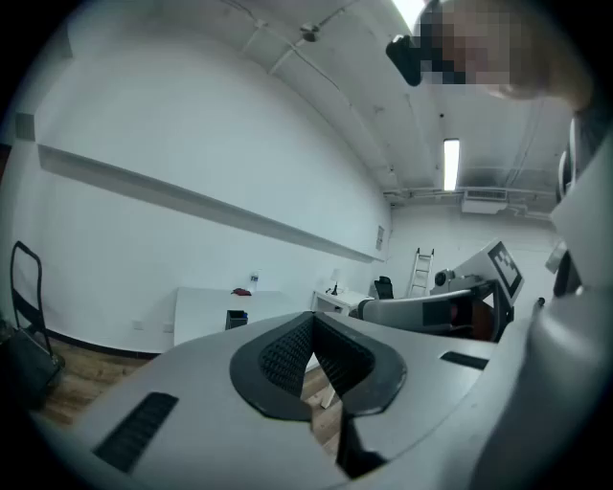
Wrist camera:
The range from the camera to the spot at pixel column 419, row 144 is 55.0 in.
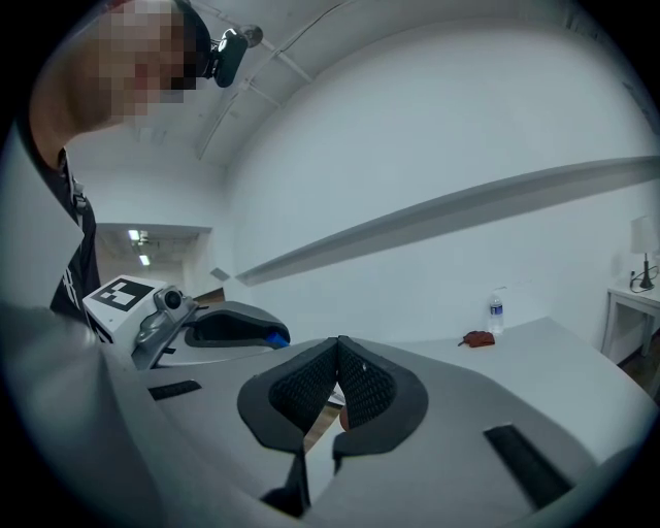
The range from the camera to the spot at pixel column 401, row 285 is 27.0 in.
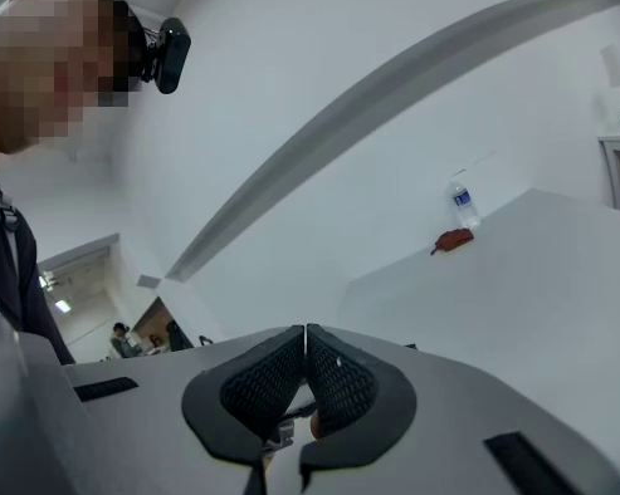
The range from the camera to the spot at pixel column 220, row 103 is 23.6 in.
